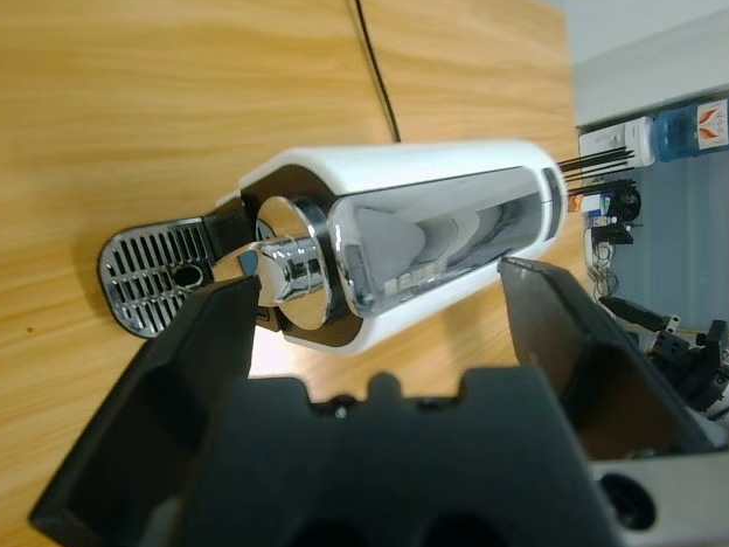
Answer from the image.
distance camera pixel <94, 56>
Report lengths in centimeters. Approx. 25.3 cm.
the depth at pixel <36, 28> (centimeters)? Approx. 23.2 cm.
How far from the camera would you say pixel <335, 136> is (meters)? Approx. 0.388 m.
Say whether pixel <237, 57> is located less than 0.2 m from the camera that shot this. Nope.
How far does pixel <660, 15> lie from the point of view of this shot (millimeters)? Approx. 794 mm.
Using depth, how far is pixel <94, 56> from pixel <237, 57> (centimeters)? Approx. 11.0 cm.
